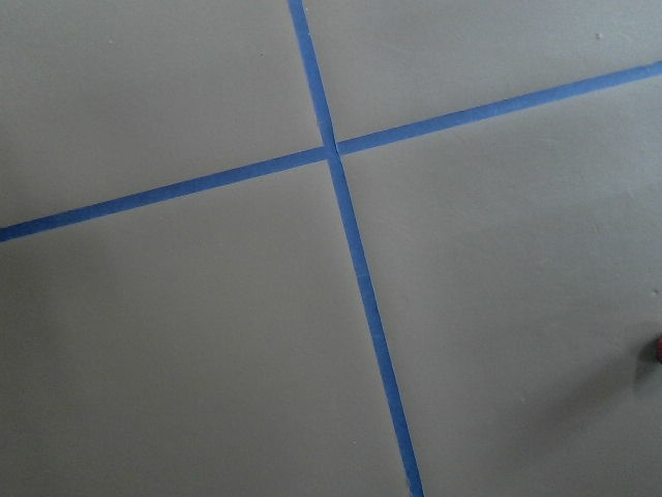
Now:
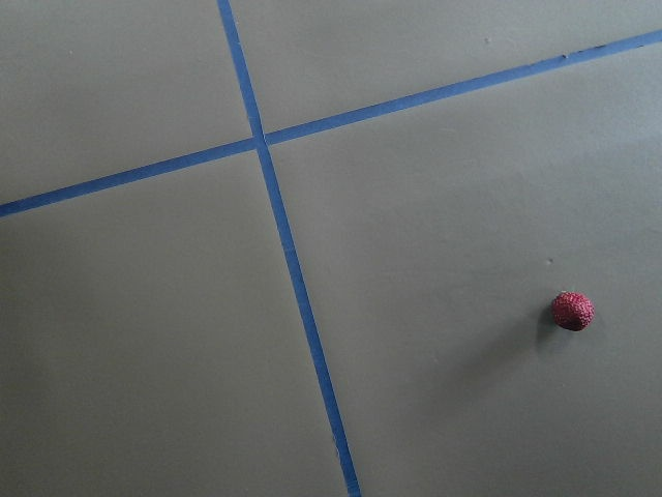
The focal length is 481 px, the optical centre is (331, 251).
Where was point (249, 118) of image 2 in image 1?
[319, 123]
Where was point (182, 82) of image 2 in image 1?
[241, 79]
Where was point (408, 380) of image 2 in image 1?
[491, 421]
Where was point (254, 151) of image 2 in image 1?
[325, 162]
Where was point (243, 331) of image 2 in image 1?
[310, 366]
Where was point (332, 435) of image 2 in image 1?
[406, 479]
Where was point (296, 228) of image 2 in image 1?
[371, 251]
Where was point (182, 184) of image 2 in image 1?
[242, 199]
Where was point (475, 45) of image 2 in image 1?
[583, 40]
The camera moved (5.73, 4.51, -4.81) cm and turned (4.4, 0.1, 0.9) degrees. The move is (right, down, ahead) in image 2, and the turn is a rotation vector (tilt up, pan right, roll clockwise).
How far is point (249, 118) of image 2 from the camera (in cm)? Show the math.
In image 1: (319, 123)
Lens distortion: small
Corrected for the turn = (319, 123) rotated by (-4.4, -0.1, -0.9) degrees = (317, 162)
Shift in x = 317 - 249 = 68 px
Pixels from centre = 317 - 331 = -14 px
Depth = (focal length * move right - pixels from centre * move ahead) / shift = (481 * 5.73 - (-14) * (-4.81)) / 68 = (2756.13 - 67.34) / 68 = 2688.79 / 68 = 39.5 cm
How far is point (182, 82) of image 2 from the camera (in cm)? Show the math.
In image 1: (241, 79)
Lens distortion: small
Corrected for the turn = (241, 79) rotated by (-4.4, -0.1, -0.9) degrees = (240, 121)
Shift in x = 240 - 182 = 58 px
Pixels from centre = 240 - 331 = -91 px
Depth = (focal length * move right - pixels from centre * move ahead) / shift = (481 * 5.73 - (-91) * (-4.81)) / 58 = (2756.13 - 437.71) / 58 = 2318.42 / 58 = 40.0 cm
